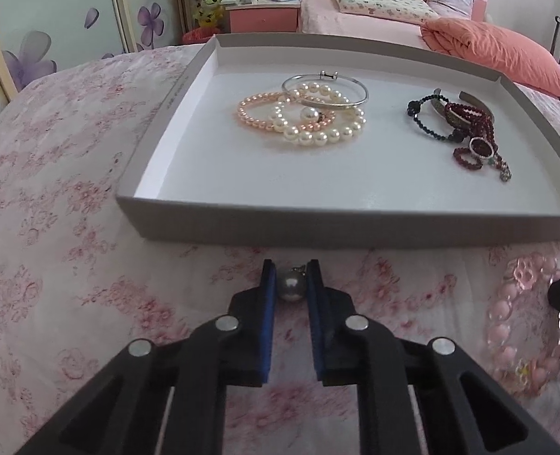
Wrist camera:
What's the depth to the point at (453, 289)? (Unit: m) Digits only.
0.123

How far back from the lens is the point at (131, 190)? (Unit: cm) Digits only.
12.3

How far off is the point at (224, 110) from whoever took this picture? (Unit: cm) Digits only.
20.0

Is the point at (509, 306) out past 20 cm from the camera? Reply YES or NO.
NO.

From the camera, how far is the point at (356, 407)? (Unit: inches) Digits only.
3.8

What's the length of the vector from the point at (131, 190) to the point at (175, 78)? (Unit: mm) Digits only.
175

